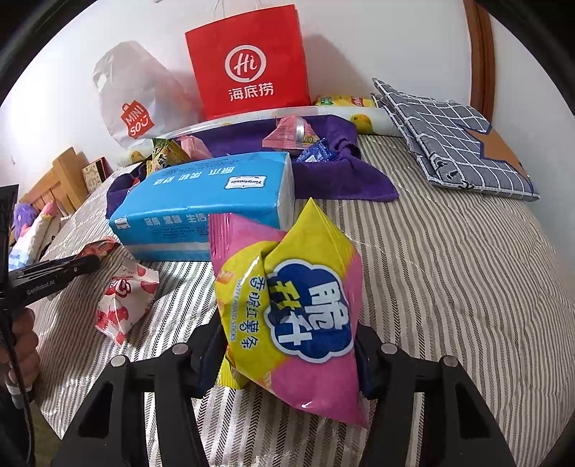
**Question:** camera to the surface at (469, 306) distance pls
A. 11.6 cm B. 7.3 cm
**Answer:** A. 11.6 cm

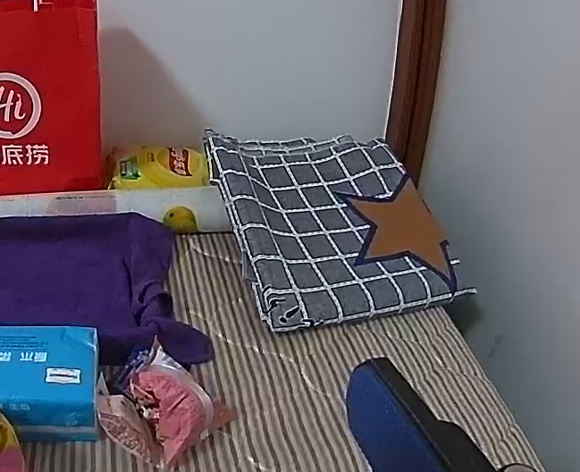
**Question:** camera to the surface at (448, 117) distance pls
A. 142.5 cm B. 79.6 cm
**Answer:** B. 79.6 cm

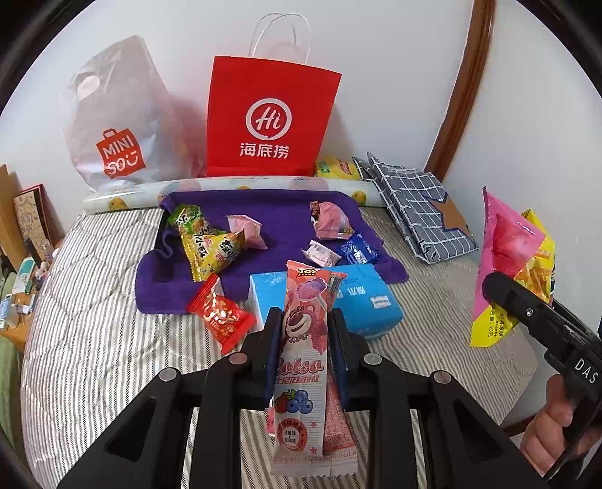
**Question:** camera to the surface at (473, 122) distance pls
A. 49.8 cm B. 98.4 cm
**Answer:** A. 49.8 cm

